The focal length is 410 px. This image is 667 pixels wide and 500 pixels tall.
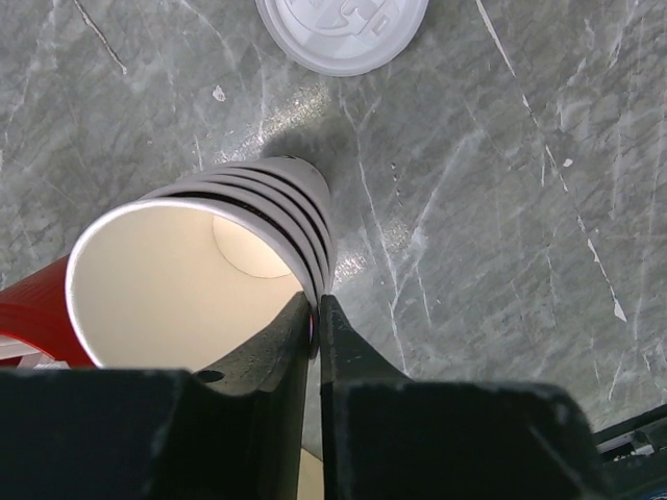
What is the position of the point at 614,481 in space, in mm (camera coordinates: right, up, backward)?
(20, -16, -29)

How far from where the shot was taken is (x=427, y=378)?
0.37m

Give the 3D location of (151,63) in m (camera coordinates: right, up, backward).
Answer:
(-0.126, 0.133, -0.283)

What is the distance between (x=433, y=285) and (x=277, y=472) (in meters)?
0.28

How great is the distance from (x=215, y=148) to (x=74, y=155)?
109mm

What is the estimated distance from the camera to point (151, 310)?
0.17 meters

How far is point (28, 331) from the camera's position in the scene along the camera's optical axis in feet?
0.62

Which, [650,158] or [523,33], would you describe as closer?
[523,33]

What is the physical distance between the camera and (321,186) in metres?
0.27

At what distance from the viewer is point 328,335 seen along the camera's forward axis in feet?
0.33

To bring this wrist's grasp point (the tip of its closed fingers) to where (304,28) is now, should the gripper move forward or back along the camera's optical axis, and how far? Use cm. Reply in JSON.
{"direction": "forward", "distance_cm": 8.2}

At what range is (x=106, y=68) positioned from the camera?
28.5 cm

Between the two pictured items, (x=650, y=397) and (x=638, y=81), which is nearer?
(x=638, y=81)

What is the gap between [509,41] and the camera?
271 millimetres

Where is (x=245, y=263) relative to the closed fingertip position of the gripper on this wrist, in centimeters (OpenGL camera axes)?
(-4.1, 1.2, -7.2)

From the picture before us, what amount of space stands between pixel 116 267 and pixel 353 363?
112 mm

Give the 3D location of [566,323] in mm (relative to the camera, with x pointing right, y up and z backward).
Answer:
(200, -60, -345)

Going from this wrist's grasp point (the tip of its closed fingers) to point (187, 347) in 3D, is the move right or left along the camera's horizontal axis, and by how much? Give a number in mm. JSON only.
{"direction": "left", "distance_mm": 57}

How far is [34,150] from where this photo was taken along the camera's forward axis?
307 millimetres

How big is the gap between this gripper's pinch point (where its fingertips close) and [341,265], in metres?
0.18

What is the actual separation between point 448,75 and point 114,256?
241mm

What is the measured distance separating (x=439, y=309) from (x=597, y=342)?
0.14 metres

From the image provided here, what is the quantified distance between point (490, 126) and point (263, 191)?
20.2cm

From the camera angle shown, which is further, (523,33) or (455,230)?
(455,230)

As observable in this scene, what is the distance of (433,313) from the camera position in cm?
34.5

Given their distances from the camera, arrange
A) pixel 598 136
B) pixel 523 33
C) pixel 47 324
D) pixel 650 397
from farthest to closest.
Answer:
pixel 650 397 → pixel 598 136 → pixel 523 33 → pixel 47 324

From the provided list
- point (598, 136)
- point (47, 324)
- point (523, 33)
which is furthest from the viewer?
point (598, 136)
